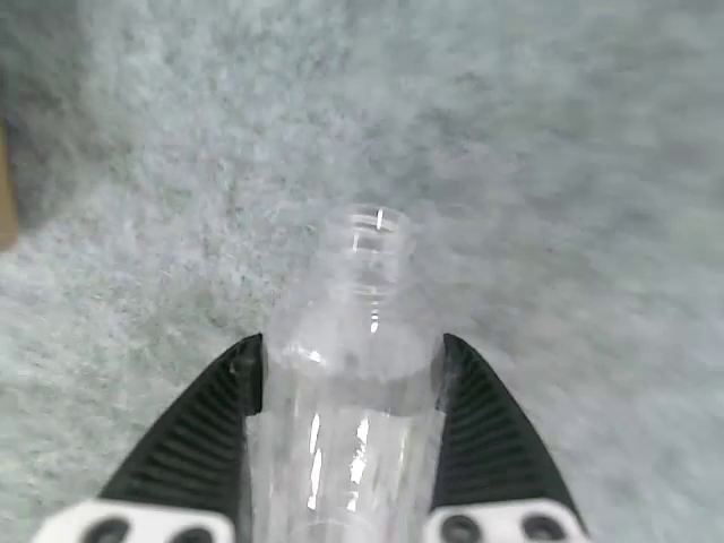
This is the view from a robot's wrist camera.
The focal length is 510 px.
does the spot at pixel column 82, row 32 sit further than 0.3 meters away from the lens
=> no
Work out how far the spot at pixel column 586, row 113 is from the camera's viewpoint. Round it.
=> 14 centimeters
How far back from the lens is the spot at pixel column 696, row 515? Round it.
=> 21 centimeters
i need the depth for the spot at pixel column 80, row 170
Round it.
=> 15 centimeters
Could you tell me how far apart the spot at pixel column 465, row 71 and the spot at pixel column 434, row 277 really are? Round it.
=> 6 centimeters
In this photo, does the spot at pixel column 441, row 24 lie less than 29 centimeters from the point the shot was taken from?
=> yes
